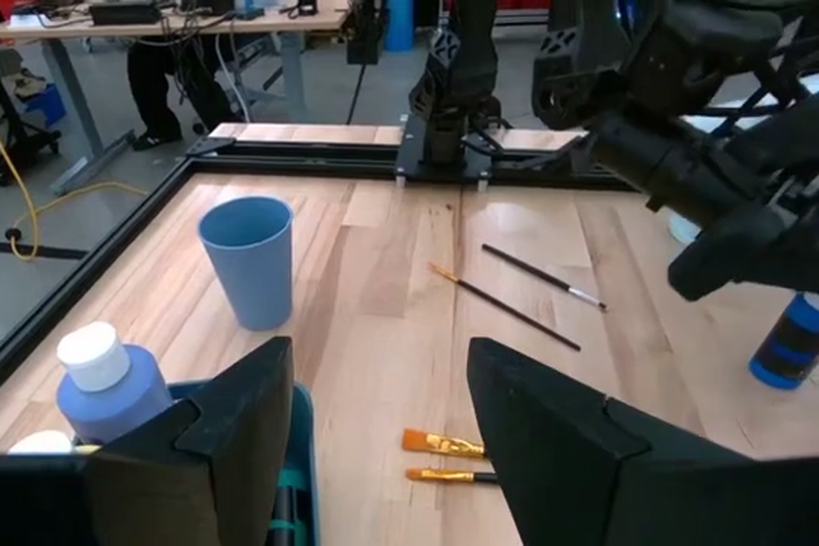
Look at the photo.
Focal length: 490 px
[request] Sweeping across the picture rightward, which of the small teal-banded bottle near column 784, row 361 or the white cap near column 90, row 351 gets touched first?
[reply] The white cap
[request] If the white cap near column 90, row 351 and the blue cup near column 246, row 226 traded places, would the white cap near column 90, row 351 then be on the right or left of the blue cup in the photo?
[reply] Right
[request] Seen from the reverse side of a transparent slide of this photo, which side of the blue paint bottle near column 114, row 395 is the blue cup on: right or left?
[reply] Left
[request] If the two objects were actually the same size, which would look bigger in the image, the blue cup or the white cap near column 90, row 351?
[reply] The white cap
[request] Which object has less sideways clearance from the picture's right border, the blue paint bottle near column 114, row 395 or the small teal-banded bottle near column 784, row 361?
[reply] The small teal-banded bottle
